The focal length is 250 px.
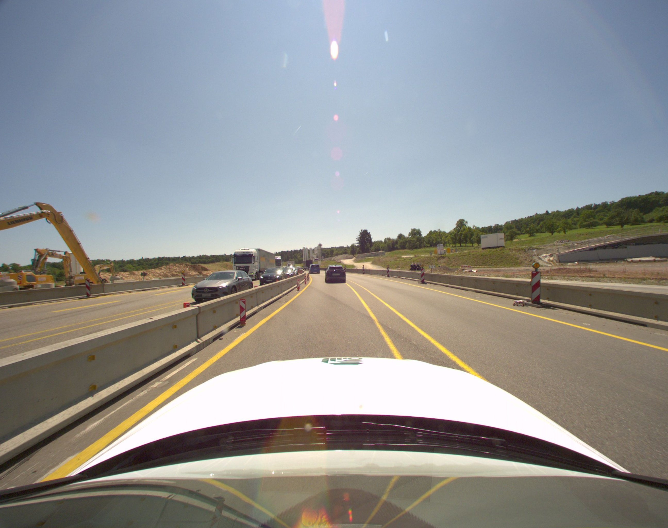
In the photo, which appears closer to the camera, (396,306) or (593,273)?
(396,306)

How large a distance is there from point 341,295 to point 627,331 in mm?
9590

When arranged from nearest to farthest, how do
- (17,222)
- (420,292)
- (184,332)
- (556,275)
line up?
1. (184,332)
2. (420,292)
3. (17,222)
4. (556,275)

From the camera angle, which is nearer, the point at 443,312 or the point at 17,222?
the point at 443,312

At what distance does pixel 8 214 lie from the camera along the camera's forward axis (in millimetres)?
17820

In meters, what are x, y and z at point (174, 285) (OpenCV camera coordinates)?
(-15.22, 2.10, 23.21)

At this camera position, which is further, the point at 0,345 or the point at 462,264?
the point at 462,264

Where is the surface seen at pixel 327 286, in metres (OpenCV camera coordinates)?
(-0.84, 1.74, 18.52)

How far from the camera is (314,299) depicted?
11317 mm

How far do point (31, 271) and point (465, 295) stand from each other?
152 feet

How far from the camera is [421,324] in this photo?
6276 mm

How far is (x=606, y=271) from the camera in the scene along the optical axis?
27168mm

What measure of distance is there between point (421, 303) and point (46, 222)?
29.2 metres

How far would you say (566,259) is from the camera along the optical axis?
44306 mm

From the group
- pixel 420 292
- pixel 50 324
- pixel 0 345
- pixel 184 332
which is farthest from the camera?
pixel 420 292

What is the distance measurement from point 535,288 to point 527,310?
1384mm

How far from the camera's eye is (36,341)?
5.72m

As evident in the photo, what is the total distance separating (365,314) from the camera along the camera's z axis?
7699mm

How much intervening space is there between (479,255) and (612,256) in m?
19.8

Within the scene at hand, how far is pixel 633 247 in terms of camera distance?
42261 mm

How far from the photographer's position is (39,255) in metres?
32.0

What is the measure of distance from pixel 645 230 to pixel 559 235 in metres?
15.0

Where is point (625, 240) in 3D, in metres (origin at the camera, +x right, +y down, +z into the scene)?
(49.11, -3.75, 42.79)
